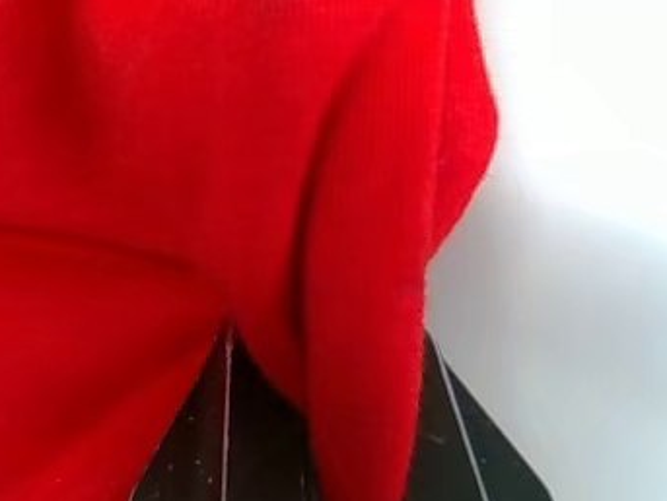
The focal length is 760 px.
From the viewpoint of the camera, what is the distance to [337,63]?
0.202 ft

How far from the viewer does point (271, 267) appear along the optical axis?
6.6 cm

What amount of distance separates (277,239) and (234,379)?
0.012 m

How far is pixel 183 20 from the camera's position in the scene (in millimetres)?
74

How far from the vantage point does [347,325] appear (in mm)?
63

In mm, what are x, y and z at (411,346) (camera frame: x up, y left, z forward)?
(-8, -6, 63)

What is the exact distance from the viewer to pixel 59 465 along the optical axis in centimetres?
9.5

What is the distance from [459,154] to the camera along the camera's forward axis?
74 mm

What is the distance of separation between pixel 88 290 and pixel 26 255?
0.010 metres

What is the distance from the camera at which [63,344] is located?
95mm

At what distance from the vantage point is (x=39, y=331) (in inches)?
3.77

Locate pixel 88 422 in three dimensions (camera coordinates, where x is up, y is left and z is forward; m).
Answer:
(-0.022, 0.031, 0.095)

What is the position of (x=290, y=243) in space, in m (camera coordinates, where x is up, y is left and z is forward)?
(0.001, 0.004, 0.065)

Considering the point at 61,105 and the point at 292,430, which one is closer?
the point at 292,430

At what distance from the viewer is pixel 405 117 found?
6.1cm

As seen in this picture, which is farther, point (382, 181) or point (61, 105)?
point (61, 105)
